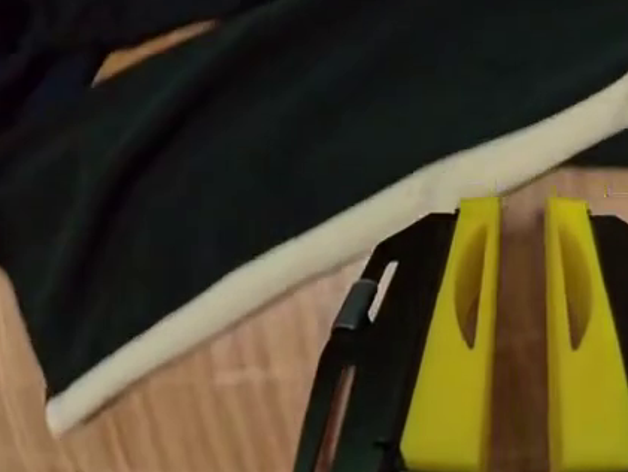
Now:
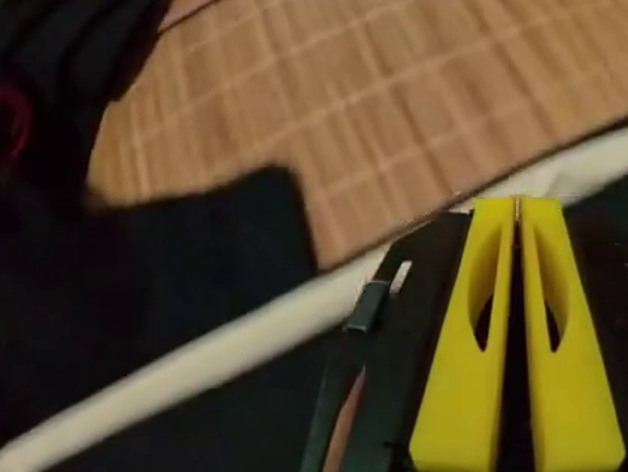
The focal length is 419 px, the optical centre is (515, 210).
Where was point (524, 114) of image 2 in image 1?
out of view
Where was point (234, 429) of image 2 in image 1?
out of view
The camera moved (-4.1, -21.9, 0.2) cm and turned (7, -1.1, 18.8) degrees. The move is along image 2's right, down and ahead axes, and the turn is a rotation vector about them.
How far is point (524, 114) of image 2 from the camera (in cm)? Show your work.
Match in image 1: out of view, so can't triangulate
Estimated depth ~ 31.8 cm
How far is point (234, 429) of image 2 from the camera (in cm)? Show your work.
Match in image 1: out of view, so can't triangulate
Estimated depth ~ 23.0 cm
